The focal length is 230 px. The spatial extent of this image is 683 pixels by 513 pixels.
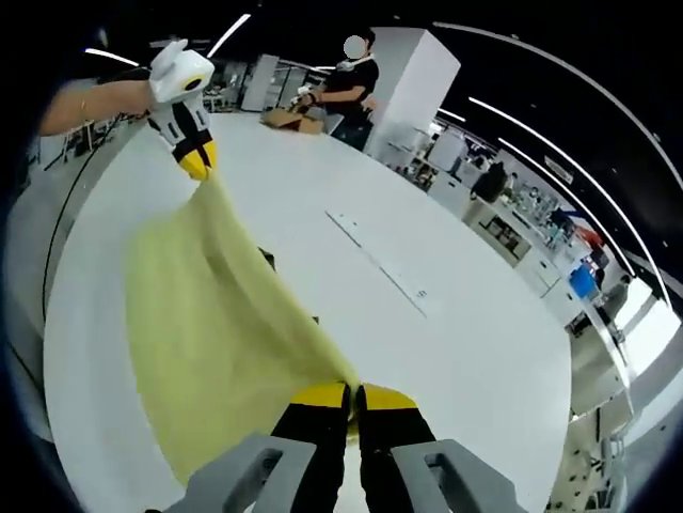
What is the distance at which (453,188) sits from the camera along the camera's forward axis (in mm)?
1882

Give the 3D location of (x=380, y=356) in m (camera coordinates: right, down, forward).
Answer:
(0.035, 0.093, 0.254)

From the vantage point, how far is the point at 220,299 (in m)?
0.194

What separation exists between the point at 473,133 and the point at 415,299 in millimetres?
6265

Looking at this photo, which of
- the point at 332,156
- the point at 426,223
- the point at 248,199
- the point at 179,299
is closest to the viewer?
the point at 179,299

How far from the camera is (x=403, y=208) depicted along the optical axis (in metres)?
0.637

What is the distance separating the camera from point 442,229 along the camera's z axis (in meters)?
0.641

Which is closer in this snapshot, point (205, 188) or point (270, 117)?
point (205, 188)

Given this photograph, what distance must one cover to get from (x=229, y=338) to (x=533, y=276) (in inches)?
85.81

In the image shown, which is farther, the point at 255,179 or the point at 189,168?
the point at 255,179

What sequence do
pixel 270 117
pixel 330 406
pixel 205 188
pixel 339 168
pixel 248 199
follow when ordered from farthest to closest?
pixel 270 117 → pixel 339 168 → pixel 248 199 → pixel 205 188 → pixel 330 406

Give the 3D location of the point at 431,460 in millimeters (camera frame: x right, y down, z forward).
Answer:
(24, 55, 49)

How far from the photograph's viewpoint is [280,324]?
15.6 cm

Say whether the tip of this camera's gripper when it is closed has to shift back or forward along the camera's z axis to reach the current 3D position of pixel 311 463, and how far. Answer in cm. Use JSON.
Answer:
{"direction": "back", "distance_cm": 7.9}

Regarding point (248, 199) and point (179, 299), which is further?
point (248, 199)

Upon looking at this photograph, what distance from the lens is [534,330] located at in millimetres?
440

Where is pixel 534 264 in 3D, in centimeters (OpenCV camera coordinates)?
(160.8, -11.7, 150.5)

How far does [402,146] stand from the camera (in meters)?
2.176

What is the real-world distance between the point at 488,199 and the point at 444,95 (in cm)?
185.8

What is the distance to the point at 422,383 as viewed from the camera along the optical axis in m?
0.244

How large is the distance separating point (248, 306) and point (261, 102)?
6583 mm

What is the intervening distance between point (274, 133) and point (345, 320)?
3.402ft

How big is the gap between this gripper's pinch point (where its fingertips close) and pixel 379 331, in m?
0.156

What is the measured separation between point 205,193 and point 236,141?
0.625 metres

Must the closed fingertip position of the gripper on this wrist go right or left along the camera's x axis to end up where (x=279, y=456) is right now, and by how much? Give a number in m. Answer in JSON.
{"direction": "left", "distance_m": 0.033}

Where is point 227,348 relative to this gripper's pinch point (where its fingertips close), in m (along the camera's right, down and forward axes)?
(-0.118, 0.006, 0.041)

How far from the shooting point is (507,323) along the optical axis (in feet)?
1.353
